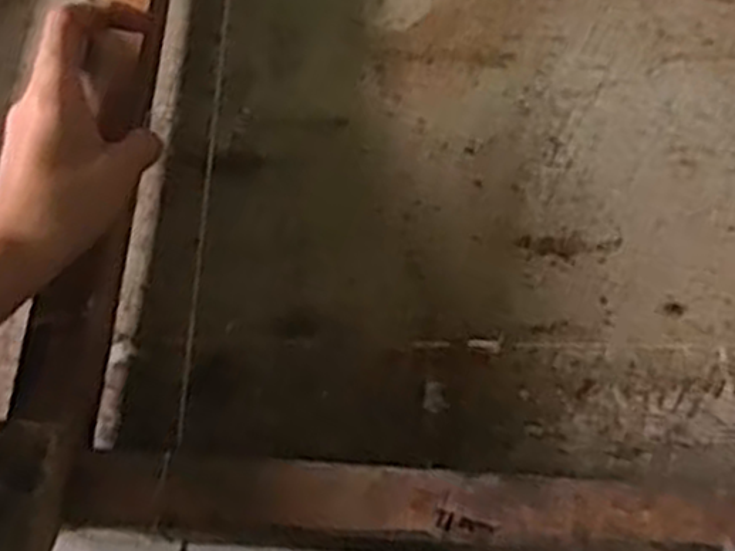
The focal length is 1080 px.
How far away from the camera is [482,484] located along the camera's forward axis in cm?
42.4

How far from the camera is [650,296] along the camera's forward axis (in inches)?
19.78

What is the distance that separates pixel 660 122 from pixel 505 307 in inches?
5.05

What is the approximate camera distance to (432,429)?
481 millimetres

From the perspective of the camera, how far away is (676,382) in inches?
19.17

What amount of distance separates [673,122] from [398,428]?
0.206 metres

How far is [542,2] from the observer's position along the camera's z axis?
0.566 metres

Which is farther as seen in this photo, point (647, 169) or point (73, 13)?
point (647, 169)

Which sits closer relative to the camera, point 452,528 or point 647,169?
point 452,528

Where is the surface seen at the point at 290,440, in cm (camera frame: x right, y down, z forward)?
(-3.4, 7.1, 48.2)

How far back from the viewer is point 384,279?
510 millimetres

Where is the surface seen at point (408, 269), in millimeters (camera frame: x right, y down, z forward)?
(20, -4, 512)

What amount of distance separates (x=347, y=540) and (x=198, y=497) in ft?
0.190

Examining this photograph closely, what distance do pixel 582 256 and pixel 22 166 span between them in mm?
255

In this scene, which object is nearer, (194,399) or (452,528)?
(452,528)

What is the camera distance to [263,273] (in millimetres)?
506

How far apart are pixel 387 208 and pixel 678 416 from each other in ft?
0.530

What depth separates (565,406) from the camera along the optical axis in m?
0.483

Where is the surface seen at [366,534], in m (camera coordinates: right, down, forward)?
(-0.001, 0.095, 0.415)

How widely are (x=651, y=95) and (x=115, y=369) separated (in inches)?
11.58

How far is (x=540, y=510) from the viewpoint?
417mm
